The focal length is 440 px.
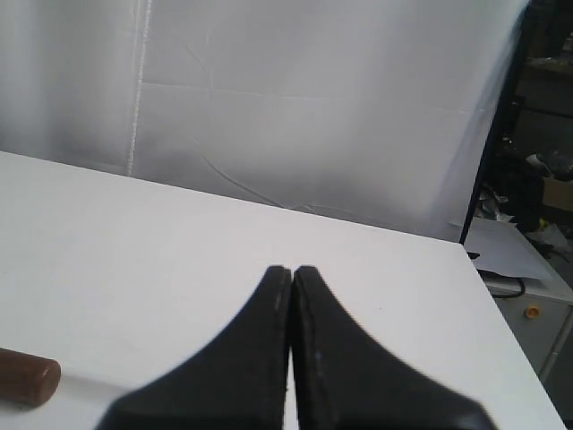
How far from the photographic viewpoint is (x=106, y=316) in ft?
1.383

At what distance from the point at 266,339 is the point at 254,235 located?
548mm

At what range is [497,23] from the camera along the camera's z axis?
68.3 centimetres

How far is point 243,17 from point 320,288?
0.707m

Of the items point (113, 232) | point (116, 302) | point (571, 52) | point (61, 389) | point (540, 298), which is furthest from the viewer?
point (571, 52)

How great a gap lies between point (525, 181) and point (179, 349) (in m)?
3.056

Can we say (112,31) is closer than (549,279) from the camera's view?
Yes

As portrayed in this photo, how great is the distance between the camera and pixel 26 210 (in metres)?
0.570

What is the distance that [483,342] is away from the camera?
496 mm

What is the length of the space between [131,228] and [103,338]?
206 mm

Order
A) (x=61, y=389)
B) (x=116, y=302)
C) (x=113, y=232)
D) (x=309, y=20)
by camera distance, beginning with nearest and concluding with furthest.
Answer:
(x=61, y=389) < (x=116, y=302) < (x=113, y=232) < (x=309, y=20)

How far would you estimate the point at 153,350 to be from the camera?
0.394m

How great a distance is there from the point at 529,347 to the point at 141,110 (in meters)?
0.935

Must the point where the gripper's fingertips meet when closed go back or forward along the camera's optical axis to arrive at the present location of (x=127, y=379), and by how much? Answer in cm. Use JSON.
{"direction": "forward", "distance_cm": 24.0}

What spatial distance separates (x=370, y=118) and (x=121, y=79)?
1.449 ft

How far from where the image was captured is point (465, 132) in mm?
747

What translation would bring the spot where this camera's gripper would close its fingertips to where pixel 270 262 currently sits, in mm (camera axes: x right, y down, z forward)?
(-21, 50, 445)

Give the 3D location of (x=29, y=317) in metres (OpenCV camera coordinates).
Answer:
(-0.232, 0.108, 0.403)

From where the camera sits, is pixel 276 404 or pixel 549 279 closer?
pixel 276 404

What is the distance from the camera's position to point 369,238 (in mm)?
685

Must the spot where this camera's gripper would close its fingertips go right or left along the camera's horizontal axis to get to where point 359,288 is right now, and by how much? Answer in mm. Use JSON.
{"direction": "right", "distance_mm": 90}

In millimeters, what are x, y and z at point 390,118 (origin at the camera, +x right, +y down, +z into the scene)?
(179, -135, 754)

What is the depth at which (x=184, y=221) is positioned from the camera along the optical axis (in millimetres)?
624

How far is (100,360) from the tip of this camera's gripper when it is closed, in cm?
31.5

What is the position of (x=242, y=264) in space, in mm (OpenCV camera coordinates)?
(-54, 83, 548)

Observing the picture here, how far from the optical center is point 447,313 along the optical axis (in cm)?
53.5

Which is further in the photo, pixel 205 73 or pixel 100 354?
pixel 205 73
